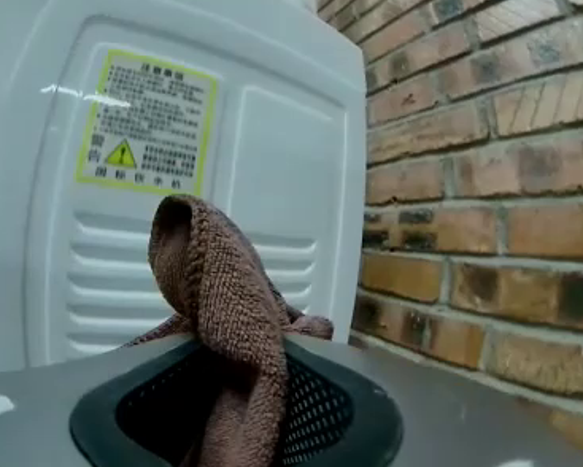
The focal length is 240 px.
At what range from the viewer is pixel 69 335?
74mm

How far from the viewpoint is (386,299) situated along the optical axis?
0.317 m

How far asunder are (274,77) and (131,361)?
160 millimetres

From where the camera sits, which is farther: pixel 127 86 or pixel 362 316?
pixel 362 316

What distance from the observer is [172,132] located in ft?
0.316

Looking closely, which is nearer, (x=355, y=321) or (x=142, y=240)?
(x=142, y=240)

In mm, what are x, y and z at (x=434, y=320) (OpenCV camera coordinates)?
(166, 99, 262)

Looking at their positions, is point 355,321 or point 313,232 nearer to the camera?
point 313,232

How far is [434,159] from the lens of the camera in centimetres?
27.6

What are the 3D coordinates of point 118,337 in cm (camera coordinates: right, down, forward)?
(-7.6, 5.0, 8.8)

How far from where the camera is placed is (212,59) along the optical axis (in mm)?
104

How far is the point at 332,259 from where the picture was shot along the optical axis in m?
0.163

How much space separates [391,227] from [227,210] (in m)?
0.263

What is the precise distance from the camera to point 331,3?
41.6cm

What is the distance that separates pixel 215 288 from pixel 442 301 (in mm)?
278

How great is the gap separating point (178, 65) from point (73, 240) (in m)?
0.098

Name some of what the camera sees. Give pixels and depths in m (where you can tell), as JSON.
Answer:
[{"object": "yellow label", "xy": [148, 140], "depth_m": 0.090}, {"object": "cloth", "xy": [226, 337]}, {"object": "brick wall", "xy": [552, 131]}]

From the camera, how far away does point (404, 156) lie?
0.310 meters
